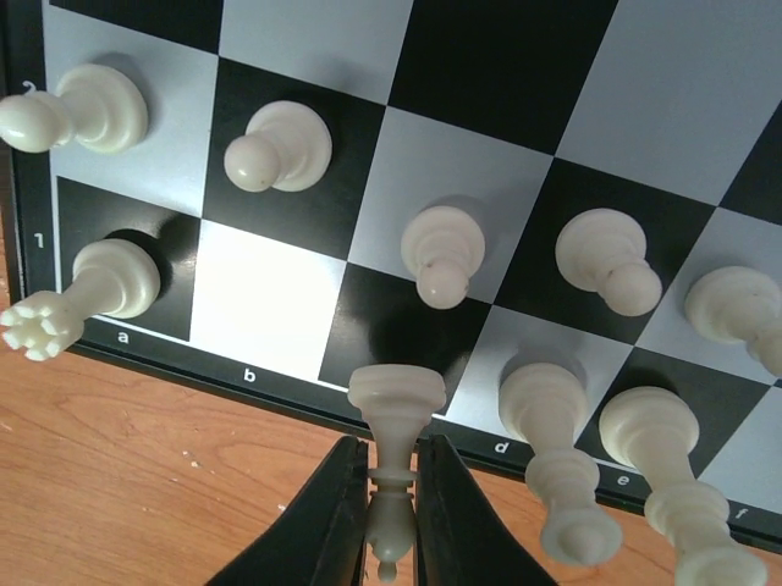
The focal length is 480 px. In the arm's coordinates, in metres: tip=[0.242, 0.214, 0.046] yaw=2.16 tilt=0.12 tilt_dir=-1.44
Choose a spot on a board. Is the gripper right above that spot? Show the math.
Board: at (526, 115)
Going straight down, the gripper lands at: (397, 453)
Gap right in the picture ≈ 0.021 m
Gap up in the picture ≈ 0.063 m
Picture right, in the arm's axes = (cos(yaw), sin(yaw)) = (cos(2.16), sin(2.16)) = (-0.556, 0.831)
Picture up, in the arm's axes = (-sin(yaw), cos(yaw)) = (-0.831, -0.556)
Move = gap right × picture right + gap up × picture up = 0.021 × (-0.556, 0.831) + 0.063 × (-0.831, -0.556) = (-0.064, -0.018) m
Target = tip + move = (0.242, 0.214) + (-0.064, -0.018) = (0.178, 0.196) m
Distance to move = √((-0.064)² + (-0.018)²) = 0.066 m
Lined up (within 0.02 m)? 0.066 ≥ 0.02, so no
